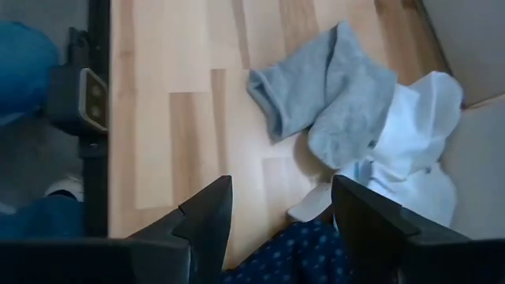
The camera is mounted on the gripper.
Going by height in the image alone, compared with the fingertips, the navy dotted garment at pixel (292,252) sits lower.
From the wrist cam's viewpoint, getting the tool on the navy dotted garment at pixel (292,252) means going down.
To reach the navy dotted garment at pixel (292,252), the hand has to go right.
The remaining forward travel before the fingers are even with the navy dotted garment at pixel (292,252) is 72 mm.
